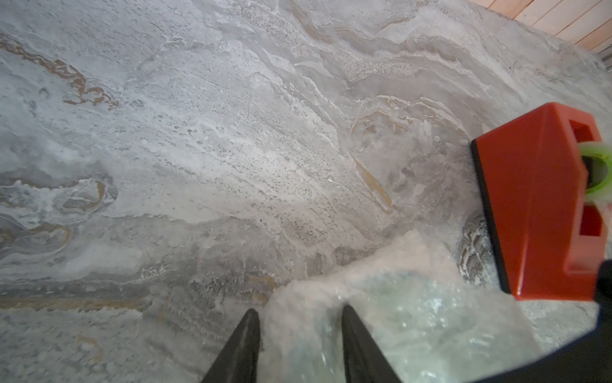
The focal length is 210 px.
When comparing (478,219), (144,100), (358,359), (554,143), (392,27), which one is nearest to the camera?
(358,359)

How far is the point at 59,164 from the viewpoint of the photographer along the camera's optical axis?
121 mm

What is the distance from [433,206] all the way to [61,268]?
0.260 metres

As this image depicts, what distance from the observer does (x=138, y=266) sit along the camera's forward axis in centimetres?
12.0

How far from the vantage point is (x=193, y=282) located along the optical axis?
0.125 metres

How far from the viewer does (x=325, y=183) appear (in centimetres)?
16.8

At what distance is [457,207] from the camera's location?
0.670 feet

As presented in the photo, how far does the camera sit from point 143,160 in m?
0.134

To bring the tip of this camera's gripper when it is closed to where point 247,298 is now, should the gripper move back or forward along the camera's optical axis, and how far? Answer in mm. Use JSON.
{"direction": "forward", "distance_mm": 36}

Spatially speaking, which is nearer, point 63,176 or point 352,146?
point 63,176

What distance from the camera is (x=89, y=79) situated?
0.136m

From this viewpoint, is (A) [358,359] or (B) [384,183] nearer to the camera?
(A) [358,359]

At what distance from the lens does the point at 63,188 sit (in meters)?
0.119

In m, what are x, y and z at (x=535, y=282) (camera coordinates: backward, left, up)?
(-0.173, -0.190, -0.065)

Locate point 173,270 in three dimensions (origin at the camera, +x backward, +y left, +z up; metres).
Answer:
(-0.124, 0.073, -0.040)

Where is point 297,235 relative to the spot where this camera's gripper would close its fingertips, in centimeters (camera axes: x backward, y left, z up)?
(-5.5, 0.2, 2.5)

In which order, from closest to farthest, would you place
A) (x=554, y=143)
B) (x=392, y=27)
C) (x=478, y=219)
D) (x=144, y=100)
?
1. (x=144, y=100)
2. (x=554, y=143)
3. (x=478, y=219)
4. (x=392, y=27)

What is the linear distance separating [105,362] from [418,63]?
34.3 cm

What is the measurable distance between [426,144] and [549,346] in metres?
0.205

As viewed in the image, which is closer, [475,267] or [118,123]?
[118,123]

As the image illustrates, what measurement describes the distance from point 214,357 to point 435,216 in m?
0.197

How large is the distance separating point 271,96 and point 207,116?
0.052 meters

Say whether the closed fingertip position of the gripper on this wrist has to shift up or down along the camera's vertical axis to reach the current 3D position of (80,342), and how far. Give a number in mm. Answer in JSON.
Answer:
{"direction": "down", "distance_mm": 17}

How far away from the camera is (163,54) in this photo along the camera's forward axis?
155 millimetres

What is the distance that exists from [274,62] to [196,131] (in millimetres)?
89

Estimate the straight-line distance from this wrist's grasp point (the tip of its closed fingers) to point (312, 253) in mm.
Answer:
57

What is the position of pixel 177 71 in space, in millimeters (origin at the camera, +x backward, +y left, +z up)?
(-155, 89, 84)
